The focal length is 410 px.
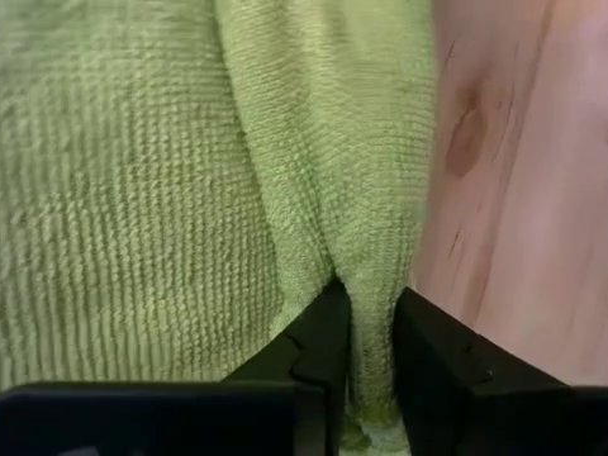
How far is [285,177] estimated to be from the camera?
101 mm

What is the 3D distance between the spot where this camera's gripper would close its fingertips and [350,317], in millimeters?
23

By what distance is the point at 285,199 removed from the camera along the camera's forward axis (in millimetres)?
101

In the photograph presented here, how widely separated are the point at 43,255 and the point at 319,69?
0.07 m

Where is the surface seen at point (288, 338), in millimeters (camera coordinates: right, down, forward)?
(-3, 20, 73)

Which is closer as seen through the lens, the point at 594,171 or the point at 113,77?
the point at 113,77

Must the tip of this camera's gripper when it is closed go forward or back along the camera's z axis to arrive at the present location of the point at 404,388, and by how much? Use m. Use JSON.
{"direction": "back", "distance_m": 0.024}

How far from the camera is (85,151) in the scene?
9.2cm

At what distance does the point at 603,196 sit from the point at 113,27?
221 millimetres

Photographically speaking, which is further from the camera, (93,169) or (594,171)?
(594,171)

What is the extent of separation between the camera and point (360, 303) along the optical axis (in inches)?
3.53

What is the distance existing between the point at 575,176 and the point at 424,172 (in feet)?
0.41

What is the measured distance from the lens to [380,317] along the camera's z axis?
0.292ft

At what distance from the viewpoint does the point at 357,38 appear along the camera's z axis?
0.10m

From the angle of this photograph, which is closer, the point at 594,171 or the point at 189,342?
the point at 189,342

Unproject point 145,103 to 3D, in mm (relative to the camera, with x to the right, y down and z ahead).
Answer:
(-35, -28, 95)

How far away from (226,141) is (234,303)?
0.131 feet

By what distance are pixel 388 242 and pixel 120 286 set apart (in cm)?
6.2

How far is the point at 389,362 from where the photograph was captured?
8.9 centimetres

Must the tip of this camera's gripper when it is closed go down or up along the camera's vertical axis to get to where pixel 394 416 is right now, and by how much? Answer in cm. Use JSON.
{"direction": "down", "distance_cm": 2.2}

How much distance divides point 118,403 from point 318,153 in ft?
0.24

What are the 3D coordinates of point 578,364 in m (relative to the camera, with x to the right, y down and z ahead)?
(0.153, 0.076, 0.215)

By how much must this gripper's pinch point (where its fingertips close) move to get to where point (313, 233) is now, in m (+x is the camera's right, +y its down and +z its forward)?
(-0.016, -0.019, -0.008)

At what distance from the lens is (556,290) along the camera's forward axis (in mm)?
186

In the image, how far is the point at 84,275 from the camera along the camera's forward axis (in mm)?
95
